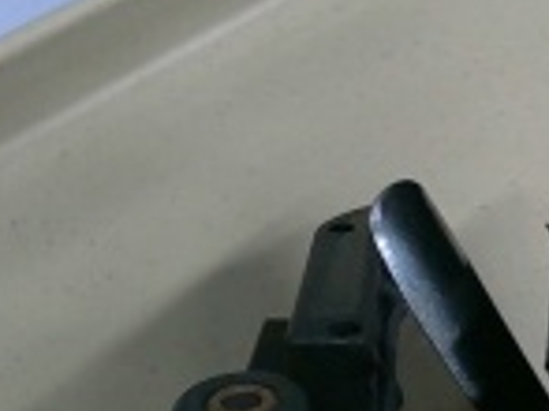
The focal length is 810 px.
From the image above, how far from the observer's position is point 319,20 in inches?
5.31

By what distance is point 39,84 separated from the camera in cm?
12.1

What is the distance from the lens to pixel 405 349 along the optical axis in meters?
0.104

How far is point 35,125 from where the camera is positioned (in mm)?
123

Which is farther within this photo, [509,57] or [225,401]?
[509,57]

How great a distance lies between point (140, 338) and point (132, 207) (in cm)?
1.9

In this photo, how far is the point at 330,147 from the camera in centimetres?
12.7

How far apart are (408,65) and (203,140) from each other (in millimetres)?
36

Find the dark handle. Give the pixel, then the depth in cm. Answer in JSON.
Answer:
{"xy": [468, 338], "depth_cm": 8.3}

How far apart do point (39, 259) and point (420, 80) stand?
0.064m

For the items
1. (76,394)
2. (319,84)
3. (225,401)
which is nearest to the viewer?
(225,401)

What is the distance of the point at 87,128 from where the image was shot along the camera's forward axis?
12.4cm

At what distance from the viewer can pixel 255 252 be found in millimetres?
119

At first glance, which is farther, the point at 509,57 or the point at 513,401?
the point at 509,57

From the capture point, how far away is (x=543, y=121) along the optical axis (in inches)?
5.18

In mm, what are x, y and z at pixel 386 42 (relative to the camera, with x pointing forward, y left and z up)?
(135, -19, 27)

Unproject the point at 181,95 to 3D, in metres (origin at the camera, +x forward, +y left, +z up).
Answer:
(0.128, 0.013, 0.017)
